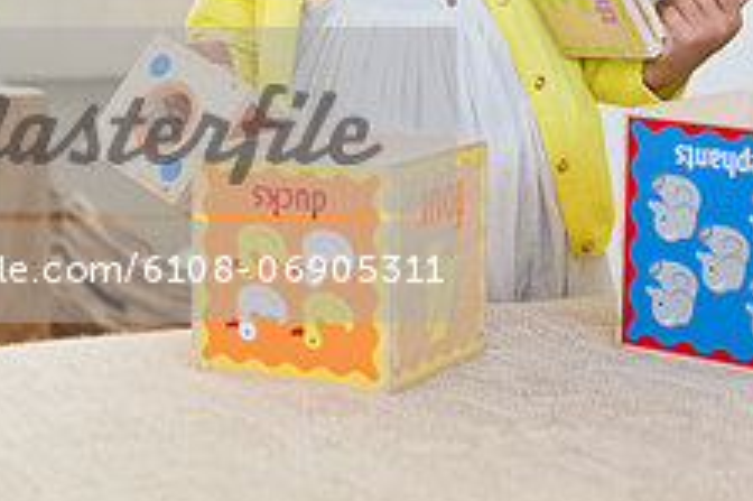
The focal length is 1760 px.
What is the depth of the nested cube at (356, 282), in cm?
89.9
